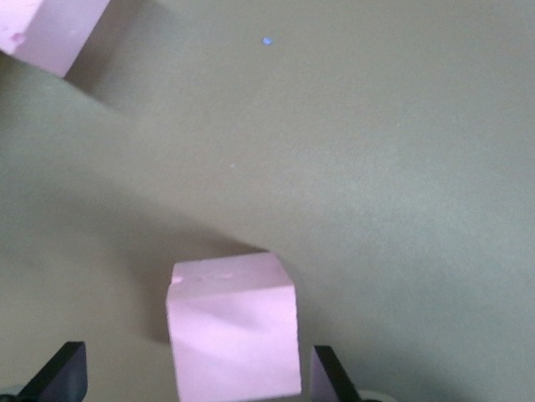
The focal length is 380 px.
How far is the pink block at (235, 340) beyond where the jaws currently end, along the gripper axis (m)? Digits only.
0.023
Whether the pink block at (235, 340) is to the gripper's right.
Yes.
